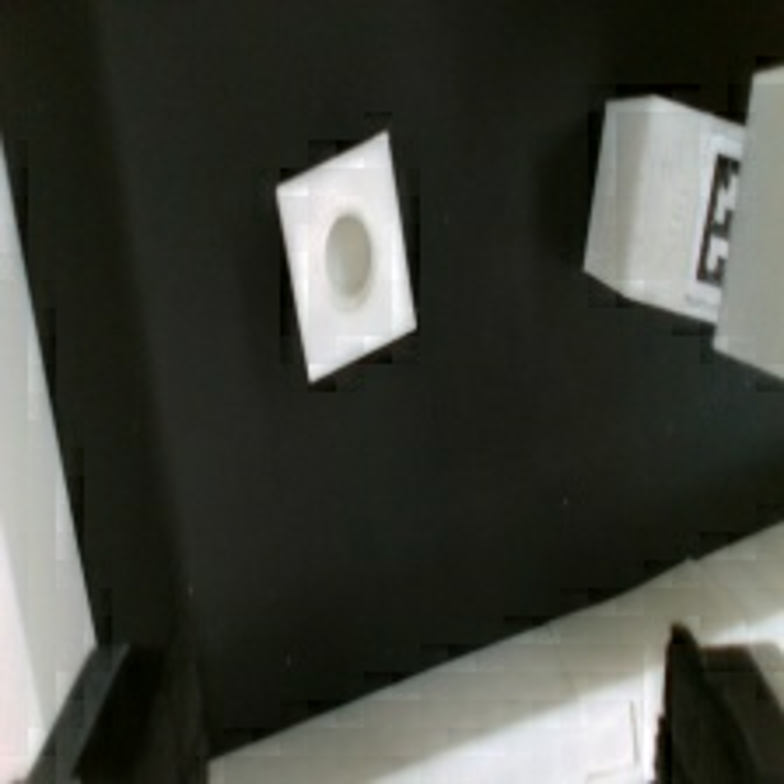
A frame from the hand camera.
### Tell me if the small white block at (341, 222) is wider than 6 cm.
no

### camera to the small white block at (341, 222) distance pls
Depth: 6.2 in.

